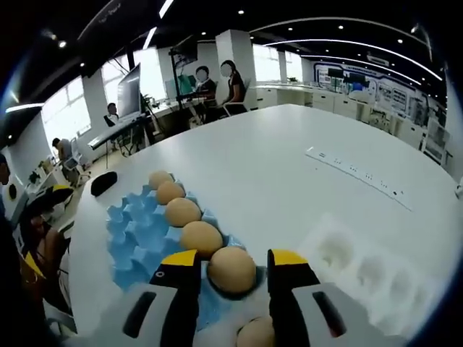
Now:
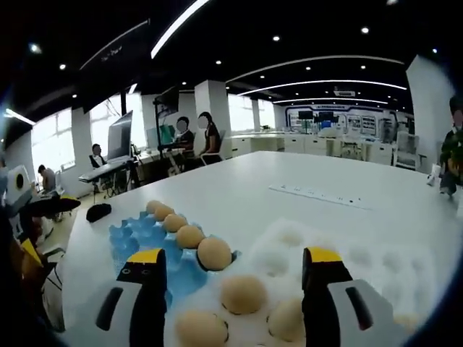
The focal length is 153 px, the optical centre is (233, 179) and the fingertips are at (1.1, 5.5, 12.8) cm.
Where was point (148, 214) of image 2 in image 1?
[151, 190]
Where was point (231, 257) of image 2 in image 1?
[256, 276]
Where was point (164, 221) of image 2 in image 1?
[167, 207]
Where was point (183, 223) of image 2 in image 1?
[192, 215]
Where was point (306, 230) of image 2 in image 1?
[355, 240]
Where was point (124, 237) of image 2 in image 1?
[124, 223]
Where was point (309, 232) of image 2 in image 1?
[359, 244]
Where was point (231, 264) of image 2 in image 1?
[256, 289]
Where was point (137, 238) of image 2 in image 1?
[134, 230]
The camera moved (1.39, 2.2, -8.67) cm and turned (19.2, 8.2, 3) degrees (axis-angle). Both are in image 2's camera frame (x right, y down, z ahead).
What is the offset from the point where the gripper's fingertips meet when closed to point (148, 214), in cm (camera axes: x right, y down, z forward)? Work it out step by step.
In image 1: (151, 190)
Lens distortion: too large to triangulate
Estimated depth ≈ 27.3 cm
Right of the camera ≈ -17.5 cm
Down from the camera ≈ 7.1 cm
Offset = (right, down, depth) - fingertips = (-17.5, 7.1, 27.3) - (1.1, 5.5, 12.8) = (-18.6, 1.6, 14.5) cm
Between the fingers? no
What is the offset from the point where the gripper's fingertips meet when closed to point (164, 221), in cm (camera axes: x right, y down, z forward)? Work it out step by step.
In image 1: (167, 207)
Lens distortion: small
With the camera's turn undone = (167, 207) rotated by (-19.2, -8.2, -3) degrees = (130, 276)
Parallax in y = 276 - 221 = 55 px
Pixels from centre = 276 - 179 = 97 px
Depth = (focal length × move down - pixels from centre × move ahead) / parallax = (153 × 2.2 - 97 × (-8.67)) / 55 = (336.6 - (-840.99)) / 55 = 1177.59 / 55 = 21.4 cm
Right of the camera ≈ -10.7 cm
Down from the camera ≈ 6.6 cm
Offset = (right, down, depth) - fingertips = (-10.7, 6.6, 21.4) - (1.1, 5.5, 12.8) = (-11.8, 1.1, 8.6) cm
Between the fingers? no
